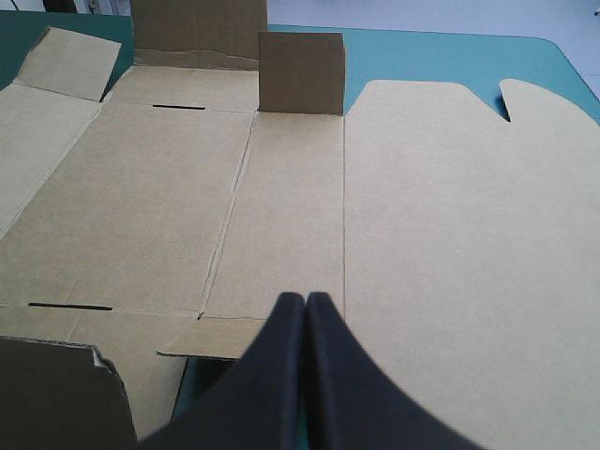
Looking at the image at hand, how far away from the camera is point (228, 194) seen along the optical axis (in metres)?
0.42

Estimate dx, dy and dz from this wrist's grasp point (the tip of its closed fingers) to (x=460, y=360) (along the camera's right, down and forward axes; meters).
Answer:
(0.103, 0.070, 0.179)

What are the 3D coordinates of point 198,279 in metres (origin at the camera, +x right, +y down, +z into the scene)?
(-0.074, 0.057, 0.342)

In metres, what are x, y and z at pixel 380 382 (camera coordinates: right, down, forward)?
(0.014, 0.030, 0.078)

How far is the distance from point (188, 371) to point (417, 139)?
13.01 inches

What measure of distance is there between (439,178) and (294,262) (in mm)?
175

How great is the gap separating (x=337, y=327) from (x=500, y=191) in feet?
1.24

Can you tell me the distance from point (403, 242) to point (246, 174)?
0.521ft

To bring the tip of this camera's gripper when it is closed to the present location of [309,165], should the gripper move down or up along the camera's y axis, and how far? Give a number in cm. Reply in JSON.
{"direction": "up", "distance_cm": 6.9}

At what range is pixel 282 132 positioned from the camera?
49.2 centimetres

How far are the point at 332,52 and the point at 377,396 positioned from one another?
44.7 cm

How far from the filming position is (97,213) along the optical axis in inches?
15.35

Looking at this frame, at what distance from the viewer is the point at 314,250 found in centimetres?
37.1

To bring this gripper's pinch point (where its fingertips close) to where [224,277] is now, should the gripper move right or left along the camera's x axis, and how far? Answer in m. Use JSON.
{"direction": "left", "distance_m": 0.057}

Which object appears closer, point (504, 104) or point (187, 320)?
point (187, 320)

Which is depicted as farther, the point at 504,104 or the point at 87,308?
the point at 504,104

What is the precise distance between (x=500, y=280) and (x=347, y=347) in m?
0.30

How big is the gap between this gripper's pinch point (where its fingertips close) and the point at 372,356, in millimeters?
196

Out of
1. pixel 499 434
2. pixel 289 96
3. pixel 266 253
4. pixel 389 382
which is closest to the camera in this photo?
pixel 389 382

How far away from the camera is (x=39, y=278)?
33.8cm

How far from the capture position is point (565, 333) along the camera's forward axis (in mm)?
319

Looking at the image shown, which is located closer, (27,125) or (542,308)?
(542,308)

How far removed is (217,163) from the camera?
17.68 inches

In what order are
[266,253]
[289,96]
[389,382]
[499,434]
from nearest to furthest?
[389,382] < [499,434] < [266,253] < [289,96]

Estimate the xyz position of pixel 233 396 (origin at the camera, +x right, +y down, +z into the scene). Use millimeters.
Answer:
(-10, 30, 73)

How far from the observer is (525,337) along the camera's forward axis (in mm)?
316

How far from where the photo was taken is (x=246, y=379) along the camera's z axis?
7.9 cm
